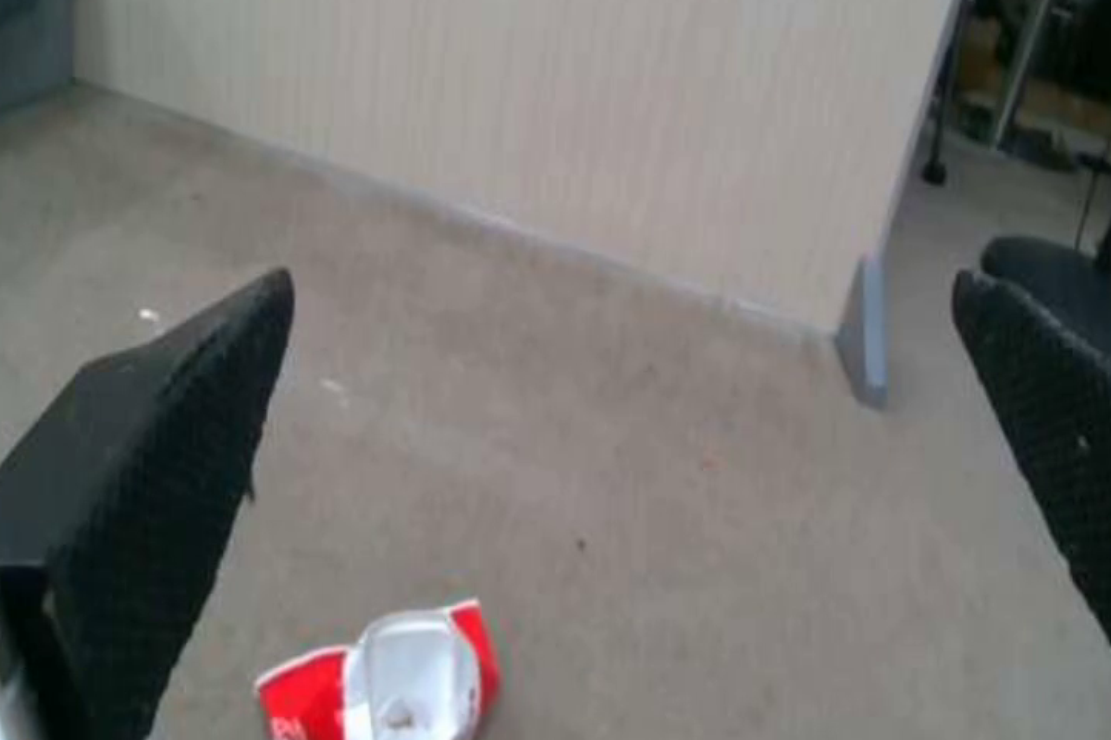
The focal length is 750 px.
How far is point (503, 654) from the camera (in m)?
0.576
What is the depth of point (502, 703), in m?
0.543
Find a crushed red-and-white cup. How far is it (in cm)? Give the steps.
Position in the image: (394, 703)
Endpoints: (270, 739), (499, 670)
Size in pixels = √((499 − 270)² + (739 − 670)²) = 239 px
True size ≈ 15.8 cm
Distance = focal length × true size / size in pixels = 750 × 15.8 / 239 = 49.6 cm
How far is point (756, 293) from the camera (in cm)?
114.5
